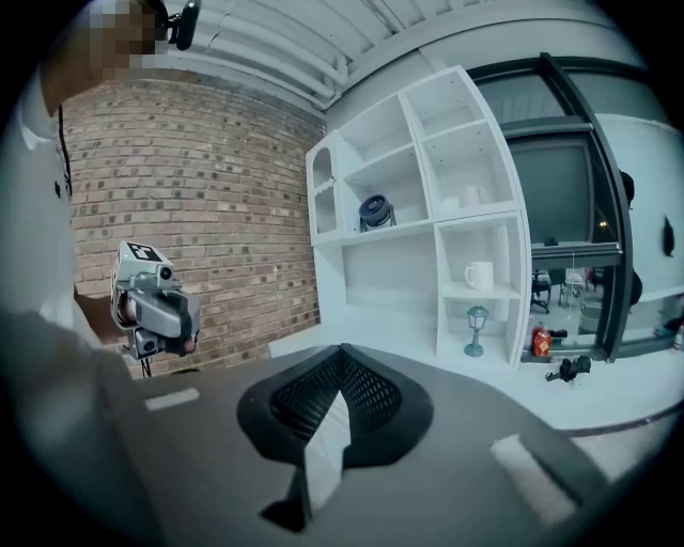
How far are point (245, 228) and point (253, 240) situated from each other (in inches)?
3.48

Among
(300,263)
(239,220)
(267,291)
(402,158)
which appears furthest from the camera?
(300,263)

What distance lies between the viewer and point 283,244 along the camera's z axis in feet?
3.290

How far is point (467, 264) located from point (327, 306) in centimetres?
85.2

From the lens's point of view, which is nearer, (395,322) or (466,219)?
(466,219)

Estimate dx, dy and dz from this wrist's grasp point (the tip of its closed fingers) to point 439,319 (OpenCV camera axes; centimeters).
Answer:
(36.9, 13.3, 42.4)

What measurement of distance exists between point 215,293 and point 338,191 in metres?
0.831

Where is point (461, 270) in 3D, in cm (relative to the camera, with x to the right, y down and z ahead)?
(58.7, 0.5, 69.2)

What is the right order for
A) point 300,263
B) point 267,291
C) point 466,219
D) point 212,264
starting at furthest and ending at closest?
point 300,263, point 267,291, point 212,264, point 466,219

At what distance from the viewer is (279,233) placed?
3.224 ft

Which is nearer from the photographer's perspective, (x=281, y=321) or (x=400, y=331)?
(x=400, y=331)

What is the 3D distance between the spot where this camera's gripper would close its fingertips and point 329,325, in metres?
0.965

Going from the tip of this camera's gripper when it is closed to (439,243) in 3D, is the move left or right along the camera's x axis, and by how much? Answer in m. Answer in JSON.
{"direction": "right", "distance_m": 0.350}

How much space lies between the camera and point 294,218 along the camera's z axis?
1.060 metres

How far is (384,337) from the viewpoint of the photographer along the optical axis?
767 mm

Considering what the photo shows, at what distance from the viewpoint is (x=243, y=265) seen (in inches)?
32.32

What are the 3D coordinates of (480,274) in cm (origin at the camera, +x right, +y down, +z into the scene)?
(47.4, 1.5, 45.5)

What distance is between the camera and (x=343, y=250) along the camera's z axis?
1.201 meters

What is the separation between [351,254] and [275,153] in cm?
90.7

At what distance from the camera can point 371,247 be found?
1042 mm

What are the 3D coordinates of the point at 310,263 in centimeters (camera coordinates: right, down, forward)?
(-22.7, -4.7, 115.2)

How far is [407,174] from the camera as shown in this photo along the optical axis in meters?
0.742

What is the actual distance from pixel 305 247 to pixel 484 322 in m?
1.076

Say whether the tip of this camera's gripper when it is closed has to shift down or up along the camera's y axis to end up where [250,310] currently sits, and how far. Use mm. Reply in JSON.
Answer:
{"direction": "down", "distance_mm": 180}

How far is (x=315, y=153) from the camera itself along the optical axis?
0.894 metres

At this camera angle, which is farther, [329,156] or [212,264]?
[329,156]

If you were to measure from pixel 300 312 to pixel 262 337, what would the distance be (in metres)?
0.304
